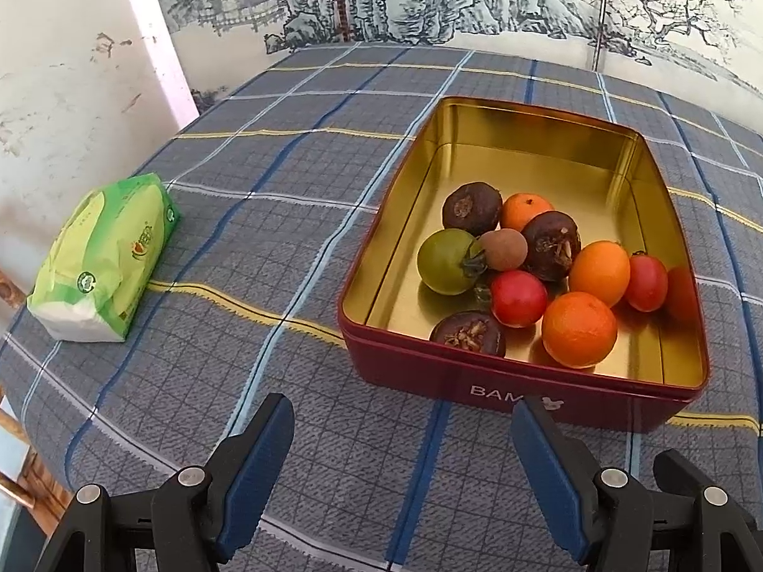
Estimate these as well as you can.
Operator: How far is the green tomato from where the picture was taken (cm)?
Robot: I'd estimate 20.1 cm.
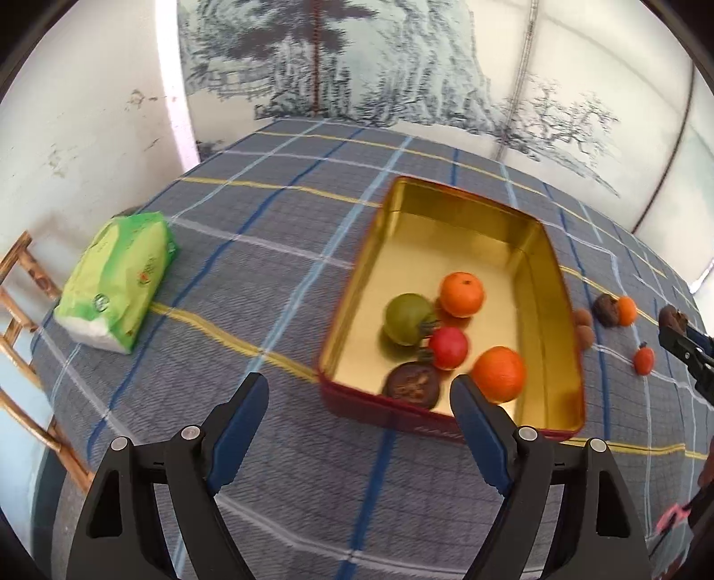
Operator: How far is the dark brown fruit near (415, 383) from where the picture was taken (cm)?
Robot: I'd estimate 15.9 cm.
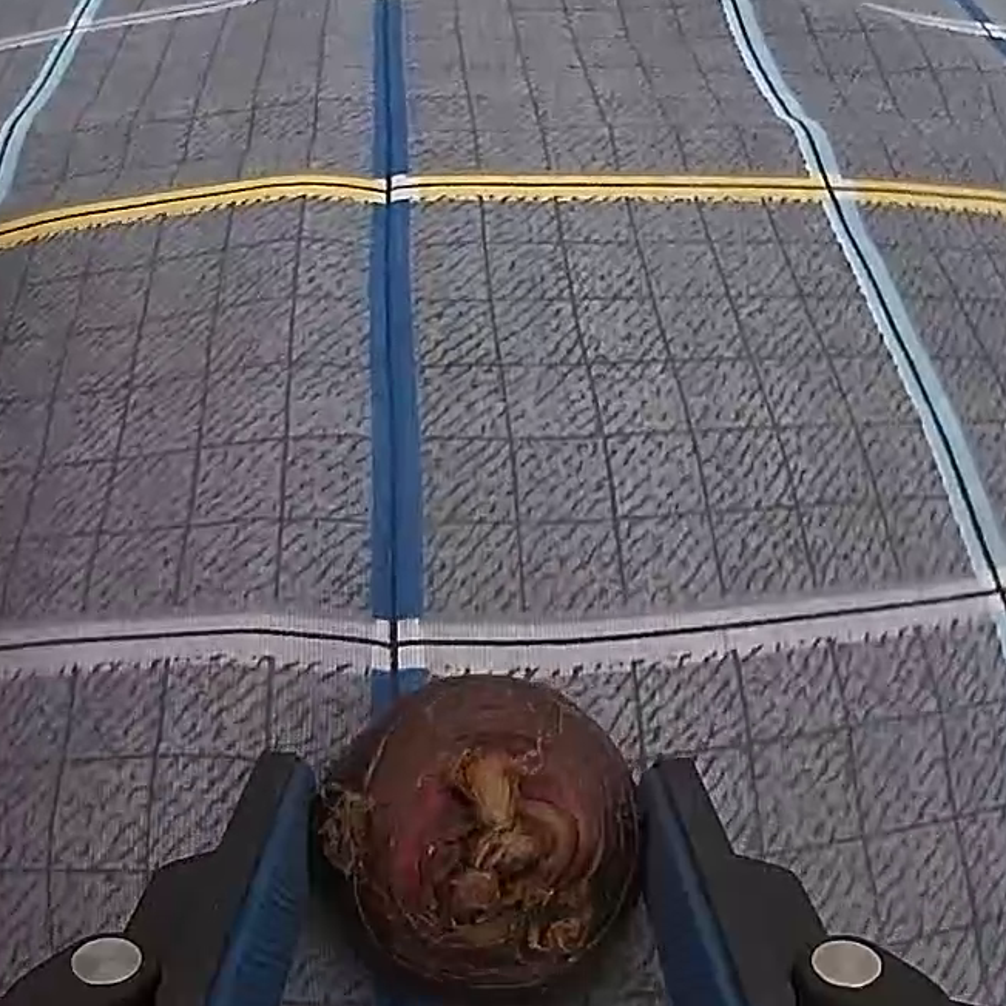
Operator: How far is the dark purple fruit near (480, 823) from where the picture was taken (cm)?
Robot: I'd estimate 10.4 cm.
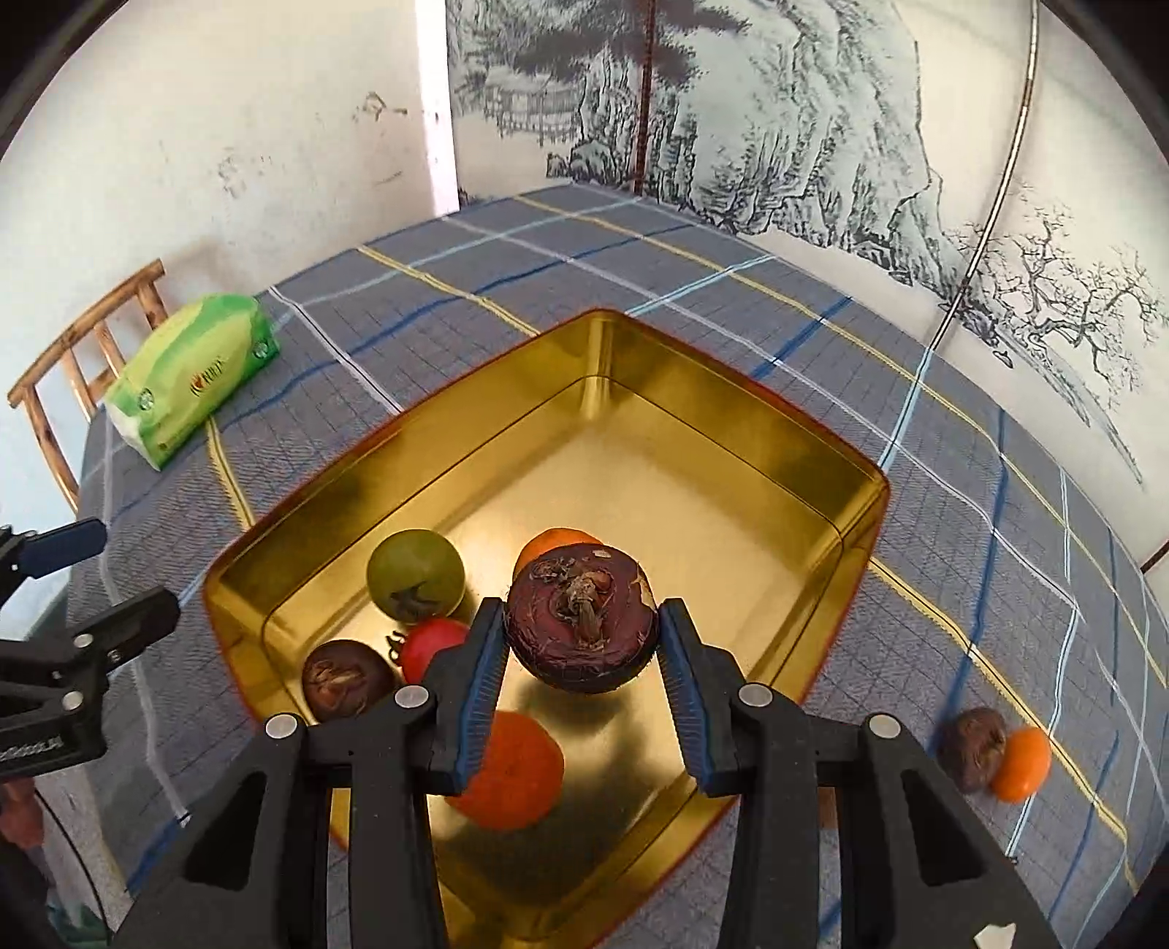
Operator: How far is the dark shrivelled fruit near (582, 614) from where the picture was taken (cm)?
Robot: I'd estimate 10.0 cm.
